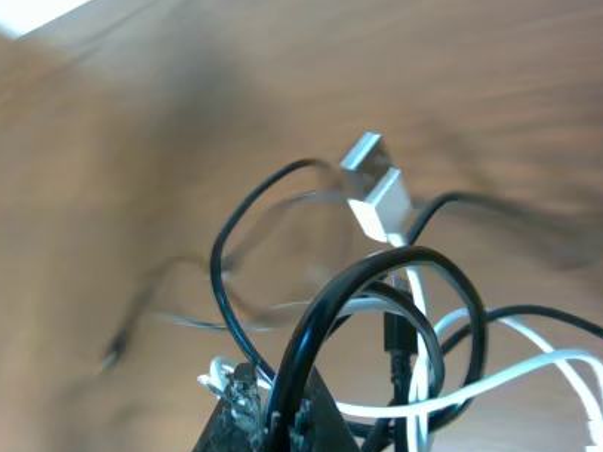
Seen from the camera, the surface at (97, 431) lies at a depth of 45.1 centimeters.
The distance from the camera to the surface at (67, 205) comes out to 61.0 centimeters.
Measured in 3D, the distance from the surface at (97, 431) to the surface at (67, 205) is 30.0 centimeters.
In this image, the depth of the surface at (366, 316) is roughly 32.8 centimeters.
Relative to the camera, the surface at (31, 258) sits at a depth of 62.8 centimeters.
